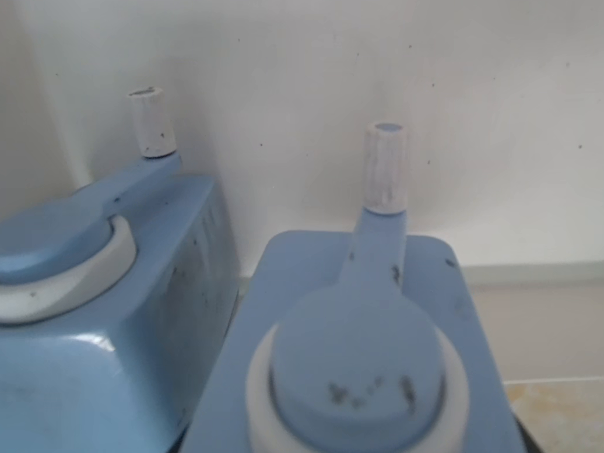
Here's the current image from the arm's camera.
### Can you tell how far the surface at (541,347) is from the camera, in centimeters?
16.3

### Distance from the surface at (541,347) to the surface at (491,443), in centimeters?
12.3

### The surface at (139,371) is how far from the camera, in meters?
0.105

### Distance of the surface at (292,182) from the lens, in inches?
6.3

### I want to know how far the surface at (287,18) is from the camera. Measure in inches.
5.1

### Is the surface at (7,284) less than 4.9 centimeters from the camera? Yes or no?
no

